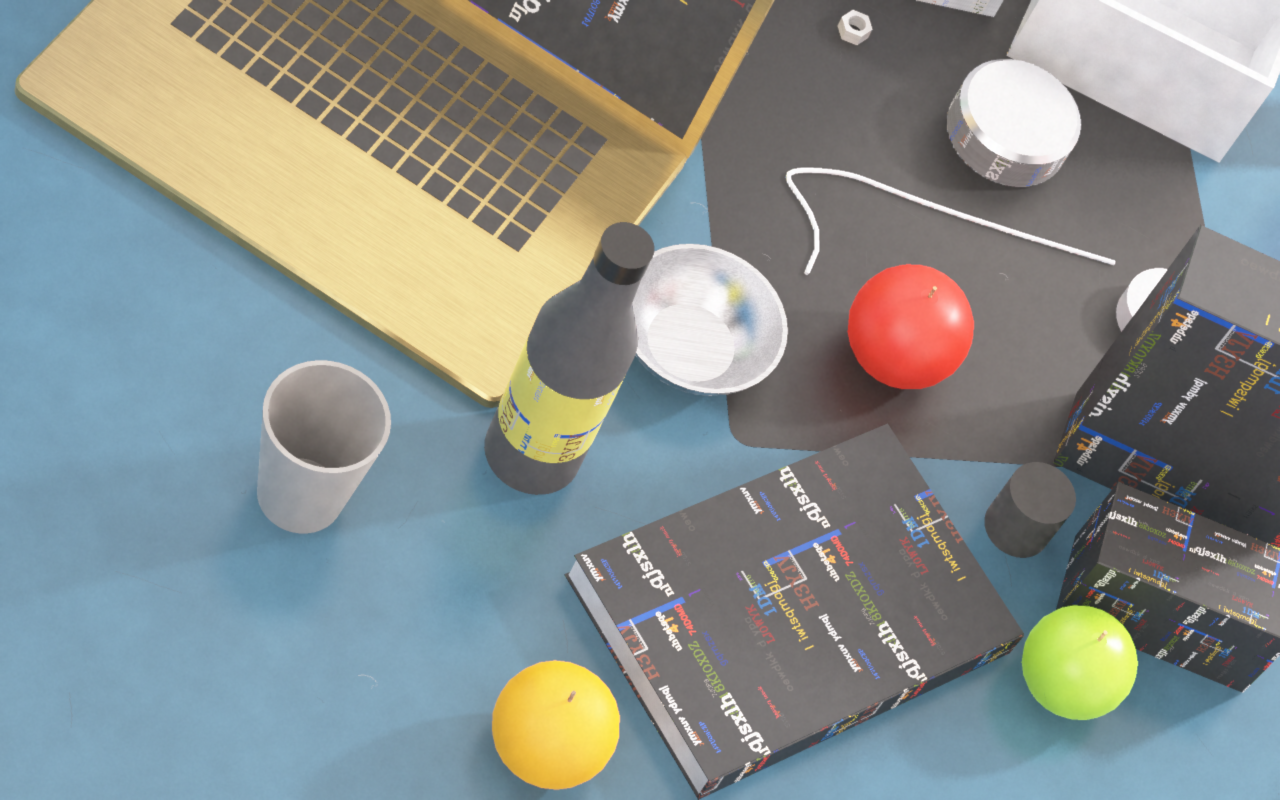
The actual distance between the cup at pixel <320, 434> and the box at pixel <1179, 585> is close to 0.52 metres.
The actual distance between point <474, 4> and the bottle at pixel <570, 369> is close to 0.36 metres.
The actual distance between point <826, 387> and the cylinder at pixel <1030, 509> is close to 0.15 metres.
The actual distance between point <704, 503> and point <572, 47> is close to 0.33 metres.
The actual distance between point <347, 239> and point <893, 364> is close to 0.34 metres.
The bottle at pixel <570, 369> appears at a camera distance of 1.76 metres.
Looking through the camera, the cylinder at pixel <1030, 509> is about 1.91 metres away.
